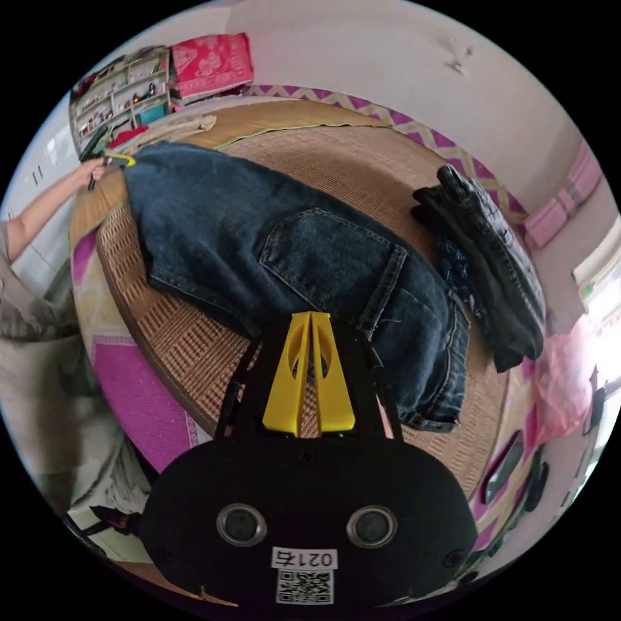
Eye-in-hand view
Question: please estimate depth for point (264, 238)
Answer: around 8.4 inches

Question: please estimate depth for point (291, 386)
Answer: around 2.9 inches

Question: please estimate depth for point (273, 216)
Answer: around 9.2 inches

Question: please estimate depth for point (453, 386)
Answer: around 6.7 inches

Question: please estimate depth for point (253, 247)
Answer: around 8.1 inches

Question: please estimate depth for point (387, 251)
Answer: around 8.8 inches

Question: Determine whether point (279, 159) is positioned at a distance of less than 30 inches from the camera. Yes or no?
Answer: yes

Question: What's the spatial distance between point (453, 386) and point (273, 216)?
Answer: around 12.6 inches

